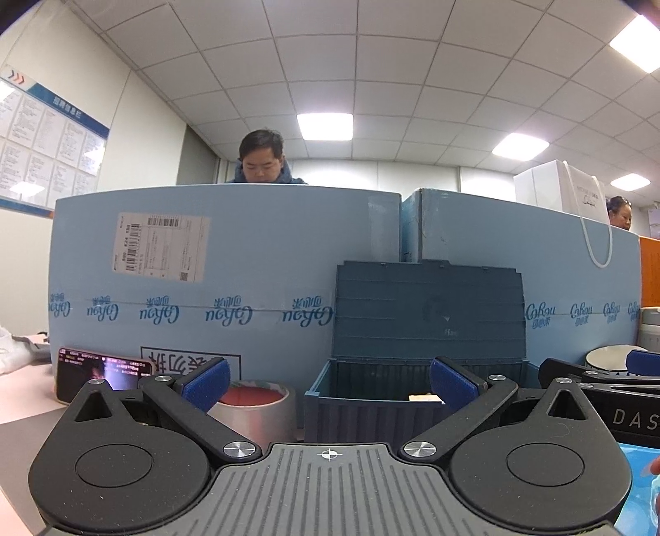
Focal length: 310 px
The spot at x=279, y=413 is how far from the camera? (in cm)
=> 24.8cm
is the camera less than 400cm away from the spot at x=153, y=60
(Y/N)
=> Y
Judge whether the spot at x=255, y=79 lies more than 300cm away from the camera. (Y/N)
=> N
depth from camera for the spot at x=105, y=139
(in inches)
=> 64.4in
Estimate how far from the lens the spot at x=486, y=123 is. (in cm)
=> 258.2cm
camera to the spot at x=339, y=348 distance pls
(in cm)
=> 29.0cm
